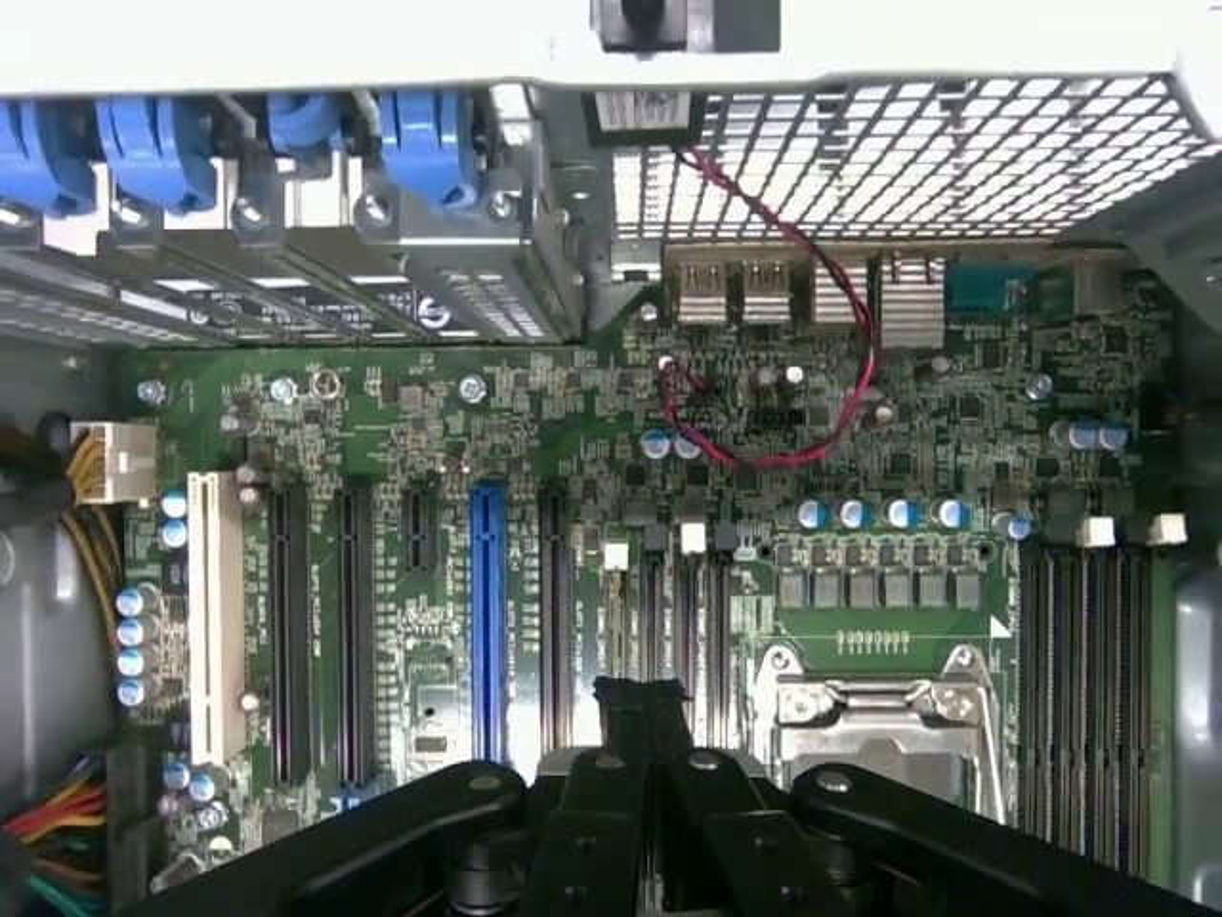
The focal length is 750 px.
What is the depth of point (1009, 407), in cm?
22.7
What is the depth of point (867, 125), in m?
0.124
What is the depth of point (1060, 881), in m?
0.079
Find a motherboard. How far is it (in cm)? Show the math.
Location: (405, 545)
Edges: (129, 550), (1170, 567)
Span in pixels = √((1170 - 129)² + (567 - 550)²) = 1041 px
Real span ≈ 31.8 cm
Distance = focal length × real span / span in pixels = 750 × 31.8 / 1041 = 22.9 cm
